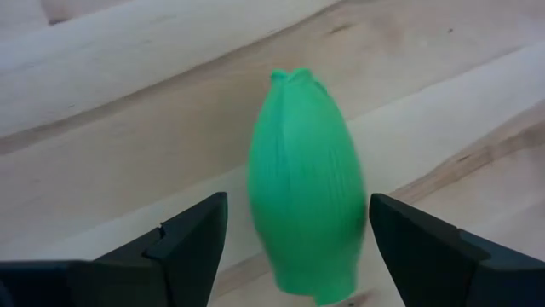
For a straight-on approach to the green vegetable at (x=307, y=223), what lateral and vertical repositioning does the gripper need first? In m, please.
right by 0.003; down by 0.008
